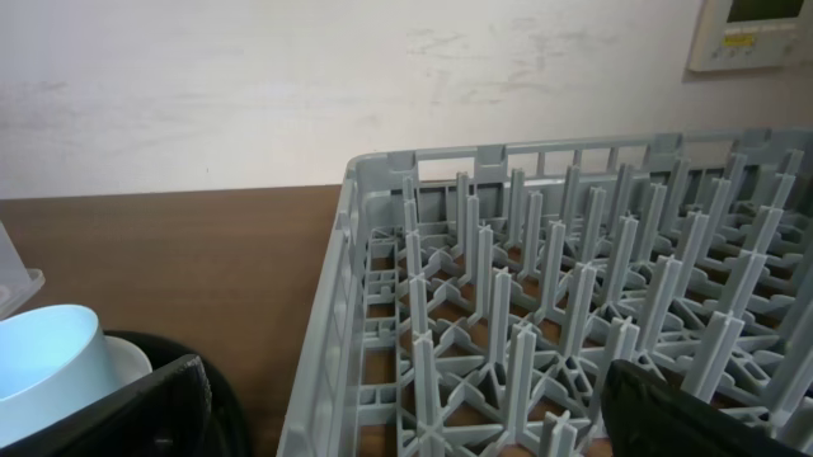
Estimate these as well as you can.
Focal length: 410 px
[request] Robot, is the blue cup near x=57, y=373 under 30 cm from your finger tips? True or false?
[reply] true
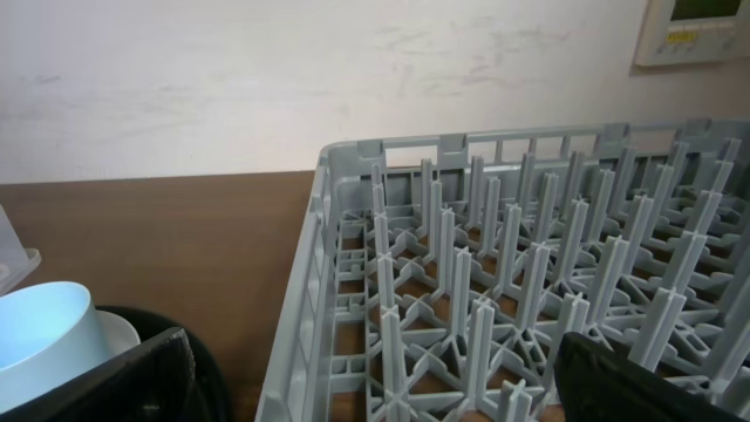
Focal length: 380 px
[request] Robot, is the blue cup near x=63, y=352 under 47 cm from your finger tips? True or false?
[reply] true
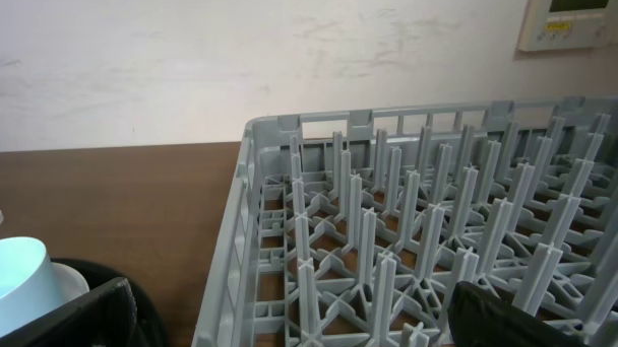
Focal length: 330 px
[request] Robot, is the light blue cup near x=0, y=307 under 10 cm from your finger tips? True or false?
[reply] false
